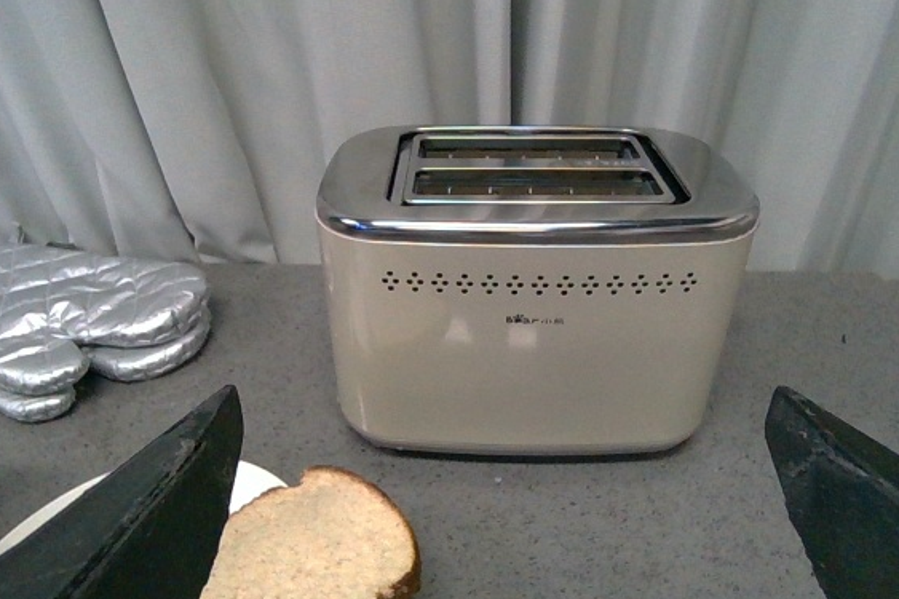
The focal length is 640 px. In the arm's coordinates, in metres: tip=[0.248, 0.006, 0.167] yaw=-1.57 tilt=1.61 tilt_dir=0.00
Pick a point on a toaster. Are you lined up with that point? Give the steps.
Toaster: pixel (535, 333)
Going straight down, the gripper lands: below the picture
Error right in the picture ≈ 0.040 m
Error up in the picture ≈ 0.217 m
Picture right, in the arm's axes = (cos(yaw), sin(yaw)) = (cos(-1.57), sin(-1.57)) = (0.001, -1.000)
Picture up, in the arm's axes = (-sin(yaw), cos(yaw)) = (1.000, 0.001)
Move = error right × picture right + error up × picture up = 0.040 × (0.001, -1.000) + 0.217 × (1.000, 0.001) = (0.217, -0.040) m
Target = tip + move = (0.248, 0.006) + (0.217, -0.040) = (0.465, -0.034) m
Distance to move = √(0.217² + (-0.040)²) = 0.221 m
Lined up (within 0.02 m)? 0.221 ≥ 0.02, so no
